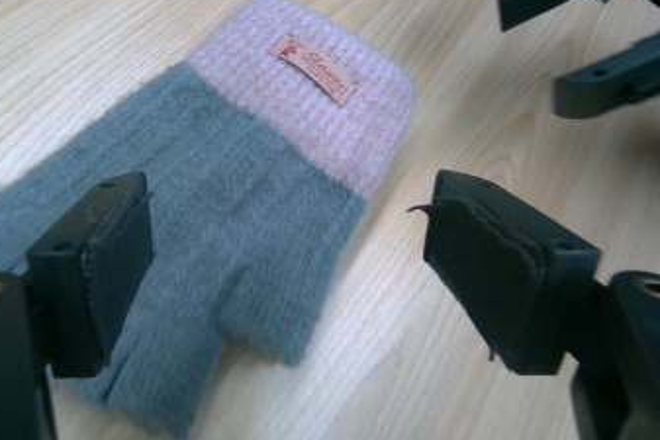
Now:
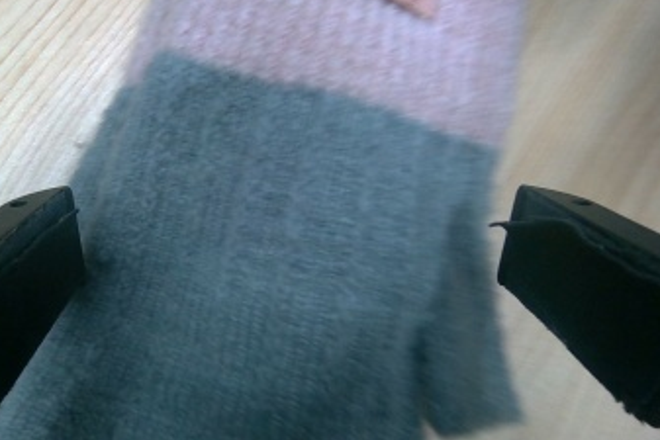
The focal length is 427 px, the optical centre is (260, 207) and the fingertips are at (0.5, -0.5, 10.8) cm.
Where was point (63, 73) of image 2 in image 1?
[115, 72]
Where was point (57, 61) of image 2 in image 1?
[113, 64]
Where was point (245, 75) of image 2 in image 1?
[220, 93]
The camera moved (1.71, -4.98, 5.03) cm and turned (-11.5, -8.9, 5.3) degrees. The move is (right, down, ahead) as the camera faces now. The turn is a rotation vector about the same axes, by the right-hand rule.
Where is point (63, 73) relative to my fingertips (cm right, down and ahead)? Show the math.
Same point in image 1: (115, 72)
Lens distortion: small
With the camera's turn undone = (115, 72) rotated by (11.5, 8.9, -5.3) degrees = (161, -9)
Shift in x = 161 - 63 = 98 px
Pixels from centre = 161 - 260 = -99 px
Depth = (focal length * move right - pixels from centre * move ahead) / shift = (427 * 1.71 - (-99) * 5.03) / 98 = (730.17 - (-497.97)) / 98 = 1228.14 / 98 = 12.5 cm
Right of the camera = (x - centre x) * depth / focal length = (63 - 260) * 12.5 / 427 = -5.8 cm
Down from the camera = (y - centre y) * depth / focal length = (73 - 207) * 12.5 / 427 = -3.9 cm
Offset = (right, down, depth) - fingertips = (-5.8, -3.9, 12.5) - (0.5, -0.5, 10.8) = (-6.3, -3.4, 1.7) cm
Between the fingers? no
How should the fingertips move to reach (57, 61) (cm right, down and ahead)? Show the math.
Same point in image 1: (113, 64)
Lens distortion: small
With the camera's turn undone = (113, 64) rotated by (11.5, 8.9, -5.3) degrees = (158, -18)
Shift in x = 158 - 57 = 101 px
Pixels from centre = 158 - 260 = -102 px
Depth = (focal length * move right - pixels from centre * move ahead) / shift = (427 * 1.71 - (-102) * 5.03) / 101 = (730.17 - (-513.06)) / 101 = 1243.23 / 101 = 12.3 cm
Right of the camera = (x - centre x) * depth / focal length = (57 - 260) * 12.3 / 427 = -5.8 cm
Down from the camera = (y - centre y) * depth / focal length = (61 - 207) * 12.3 / 427 = -4.2 cm
Offset = (right, down, depth) - fingertips = (-5.8, -4.2, 12.3) - (0.5, -0.5, 10.8) = (-6.3, -3.7, 1.5) cm
Between the fingers? no
